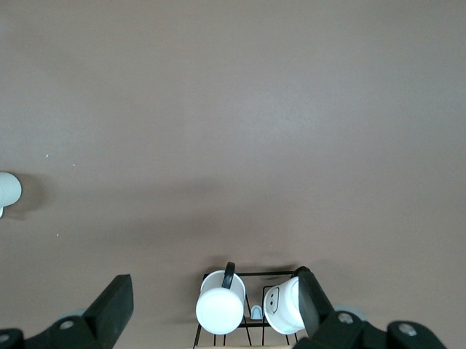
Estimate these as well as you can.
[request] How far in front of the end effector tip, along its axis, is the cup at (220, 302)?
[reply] approx. 32 centimetres
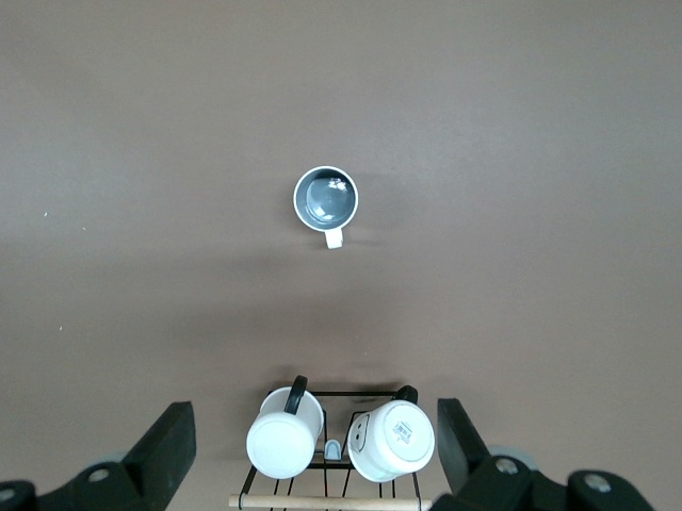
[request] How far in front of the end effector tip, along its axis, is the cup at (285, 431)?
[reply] approx. 33 centimetres
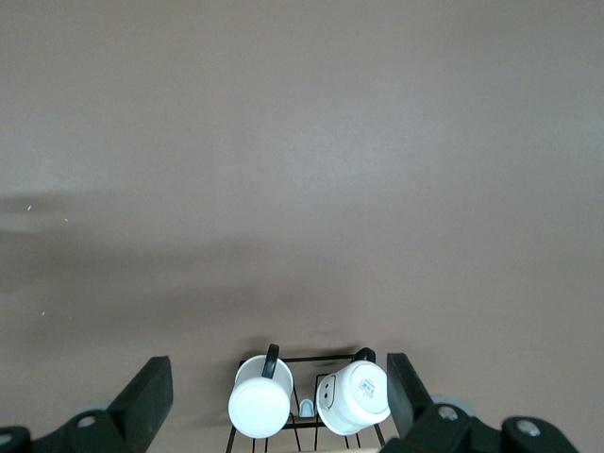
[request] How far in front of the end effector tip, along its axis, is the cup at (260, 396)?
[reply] approx. 32 centimetres
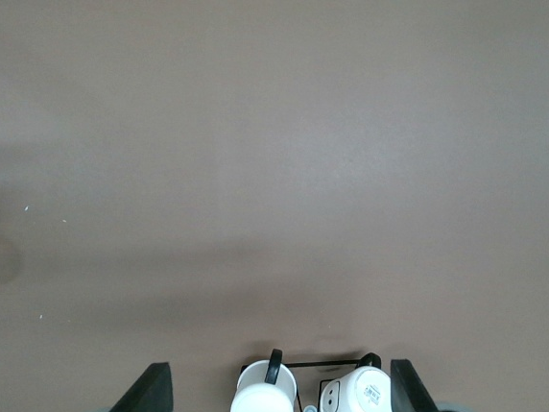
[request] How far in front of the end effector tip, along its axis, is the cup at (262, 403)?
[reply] approx. 31 centimetres
